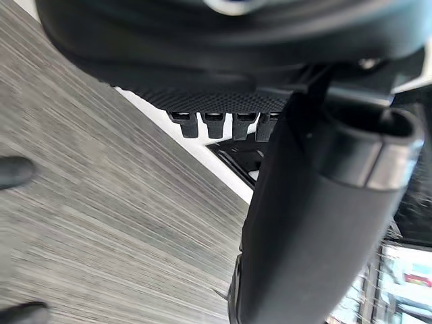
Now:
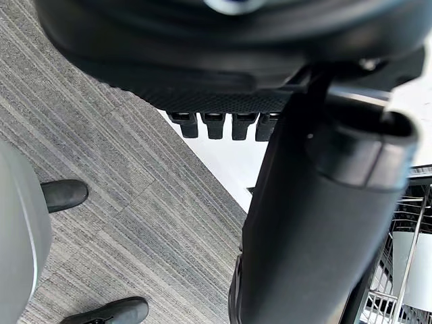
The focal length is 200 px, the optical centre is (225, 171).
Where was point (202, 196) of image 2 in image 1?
[163, 157]
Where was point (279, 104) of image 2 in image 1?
on the gripper
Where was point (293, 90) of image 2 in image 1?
on the gripper
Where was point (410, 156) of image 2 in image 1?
on the gripper
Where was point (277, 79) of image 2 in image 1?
on the gripper
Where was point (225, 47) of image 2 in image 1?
on the gripper
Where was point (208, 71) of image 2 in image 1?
on the gripper
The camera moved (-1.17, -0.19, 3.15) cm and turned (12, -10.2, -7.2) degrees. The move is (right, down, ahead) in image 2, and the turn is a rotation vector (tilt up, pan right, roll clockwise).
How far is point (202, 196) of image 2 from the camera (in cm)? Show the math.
Same point in image 1: (163, 157)
Lens distortion: small
With the camera's turn undone = (163, 157) rotated by (-12, 10.2, 7.2) degrees = (200, 194)
Shift in x = 200 - 202 = -2 px, too small to triangulate
Depth ≈ 65.6 cm
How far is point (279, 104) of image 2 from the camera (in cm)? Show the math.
Same point in image 1: it moves with the camera, so can't triangulate
Depth ≈ 7.2 cm
